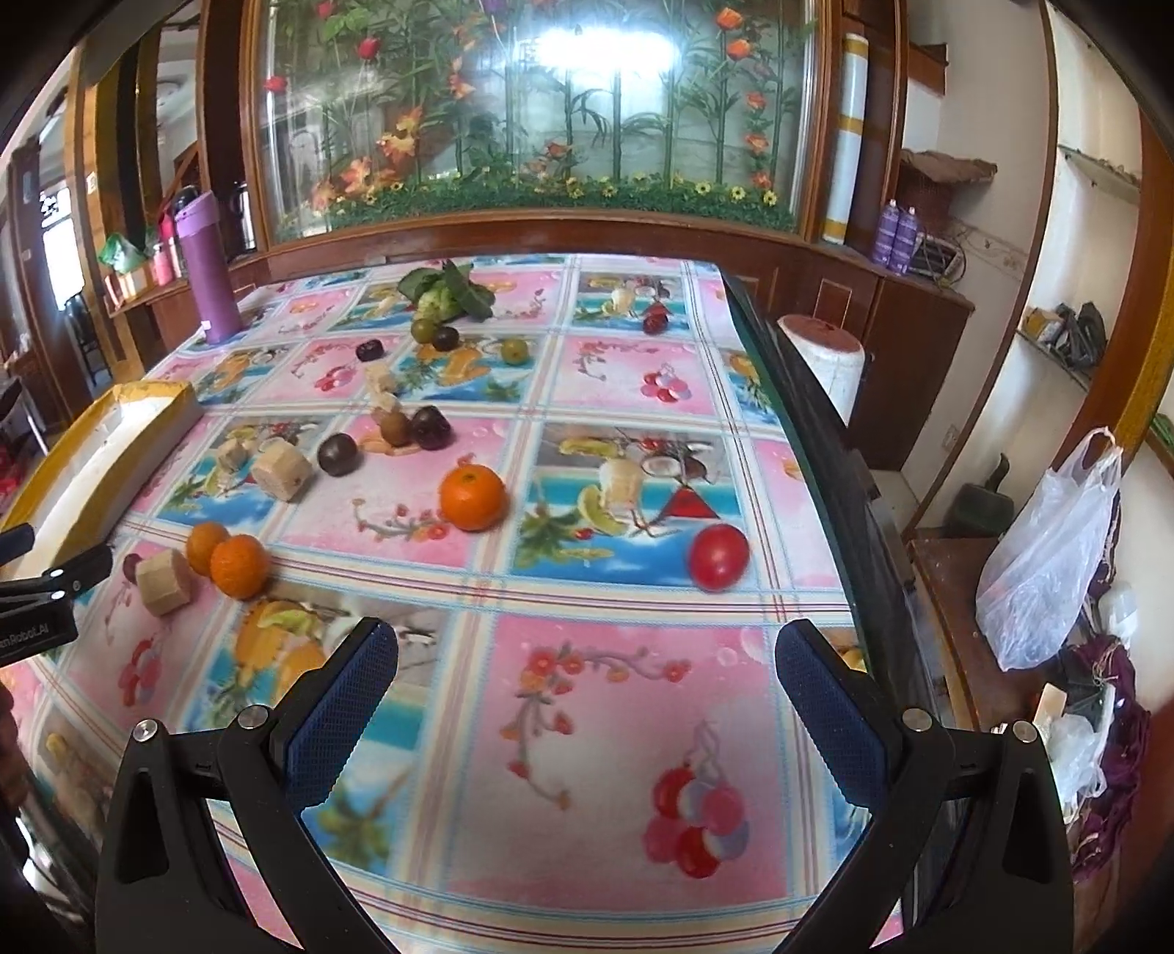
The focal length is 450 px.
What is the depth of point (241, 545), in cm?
18.5
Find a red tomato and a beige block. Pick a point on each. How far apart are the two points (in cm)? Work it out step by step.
Red tomato: at (719, 555), depth: about 19.8 cm
Beige block: at (279, 468), depth: about 22.7 cm
Offset in the image plane: about 24.8 cm
Depth offset = 22.7 - 19.8 = 2.9 cm
Total distance = sqrt(offset in the image plane^2 + depth offset^2) = sqrt(24.8^2 + 2.9^2) = 25.0 cm
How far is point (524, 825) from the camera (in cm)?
12.9
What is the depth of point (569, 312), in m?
0.459
